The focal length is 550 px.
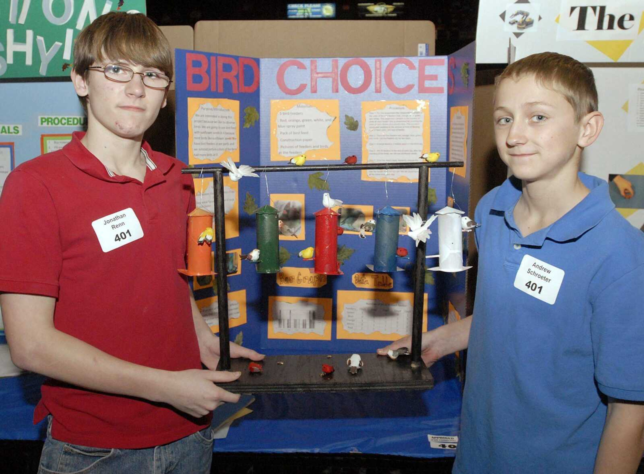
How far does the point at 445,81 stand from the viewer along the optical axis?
6.32 ft

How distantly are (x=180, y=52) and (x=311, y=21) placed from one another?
623 mm

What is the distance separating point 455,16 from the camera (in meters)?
3.92

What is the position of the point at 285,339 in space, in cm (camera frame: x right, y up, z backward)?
(-14, -40, -212)

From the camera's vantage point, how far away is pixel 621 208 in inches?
66.1

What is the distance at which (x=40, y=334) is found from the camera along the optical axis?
40.9 inches

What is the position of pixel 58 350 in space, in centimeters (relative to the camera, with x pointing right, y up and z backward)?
(-50, -22, -104)

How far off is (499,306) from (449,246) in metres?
0.16

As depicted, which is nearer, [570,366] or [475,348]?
[570,366]

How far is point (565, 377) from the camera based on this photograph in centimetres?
103

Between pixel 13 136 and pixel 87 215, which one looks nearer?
pixel 87 215

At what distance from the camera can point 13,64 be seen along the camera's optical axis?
6.51 feet

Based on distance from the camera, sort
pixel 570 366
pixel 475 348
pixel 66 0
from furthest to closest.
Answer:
pixel 66 0 → pixel 475 348 → pixel 570 366

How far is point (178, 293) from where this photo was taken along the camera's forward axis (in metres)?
1.27

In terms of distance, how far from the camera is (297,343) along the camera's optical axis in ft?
6.95

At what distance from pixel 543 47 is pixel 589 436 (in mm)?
1119

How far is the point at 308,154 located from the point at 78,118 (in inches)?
33.9

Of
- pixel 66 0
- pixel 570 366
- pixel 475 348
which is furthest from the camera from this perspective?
pixel 66 0

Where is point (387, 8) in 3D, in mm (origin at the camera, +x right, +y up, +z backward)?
(473, 1659, -3973)

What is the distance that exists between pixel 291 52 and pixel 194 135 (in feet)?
1.92

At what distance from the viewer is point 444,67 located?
75.3 inches

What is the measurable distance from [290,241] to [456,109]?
0.75m

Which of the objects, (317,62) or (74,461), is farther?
(317,62)
